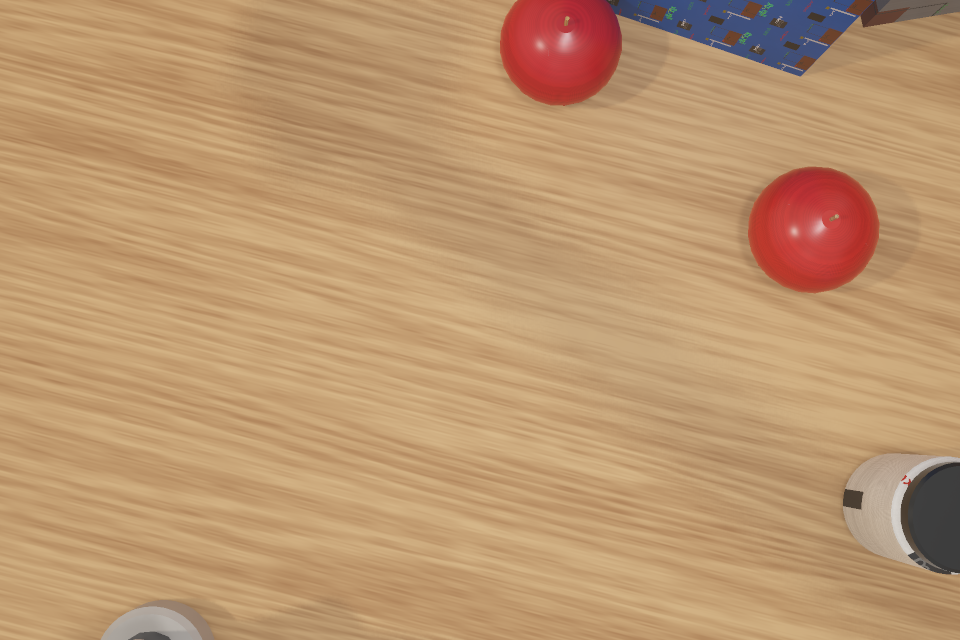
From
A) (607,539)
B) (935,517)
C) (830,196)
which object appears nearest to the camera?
(935,517)

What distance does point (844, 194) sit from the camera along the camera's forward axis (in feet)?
2.29

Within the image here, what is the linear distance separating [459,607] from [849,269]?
32.7 centimetres

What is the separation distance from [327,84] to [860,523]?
0.45m

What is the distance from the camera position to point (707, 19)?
0.74m

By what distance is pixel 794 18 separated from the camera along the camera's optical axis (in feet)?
2.28

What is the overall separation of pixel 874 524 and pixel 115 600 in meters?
0.48

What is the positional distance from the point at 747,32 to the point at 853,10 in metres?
0.09

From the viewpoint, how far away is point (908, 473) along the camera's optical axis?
2.180ft

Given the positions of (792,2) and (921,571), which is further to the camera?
(921,571)

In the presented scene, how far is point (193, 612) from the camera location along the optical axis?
0.73 m

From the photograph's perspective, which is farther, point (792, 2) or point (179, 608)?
point (179, 608)

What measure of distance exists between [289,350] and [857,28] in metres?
0.44

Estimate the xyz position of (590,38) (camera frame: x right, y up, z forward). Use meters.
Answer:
(0.068, 0.174, 0.707)

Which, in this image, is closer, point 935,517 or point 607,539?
point 935,517

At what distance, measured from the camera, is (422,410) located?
75.3 centimetres

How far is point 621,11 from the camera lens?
772mm

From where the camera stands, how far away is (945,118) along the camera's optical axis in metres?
0.78

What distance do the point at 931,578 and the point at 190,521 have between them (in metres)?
0.48

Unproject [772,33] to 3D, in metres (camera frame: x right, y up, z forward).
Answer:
(0.186, 0.182, 0.726)

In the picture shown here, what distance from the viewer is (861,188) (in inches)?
27.97

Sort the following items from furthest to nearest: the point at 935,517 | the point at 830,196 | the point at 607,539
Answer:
the point at 607,539, the point at 830,196, the point at 935,517

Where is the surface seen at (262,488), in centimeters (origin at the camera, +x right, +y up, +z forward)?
(-14.2, -11.0, 74.6)
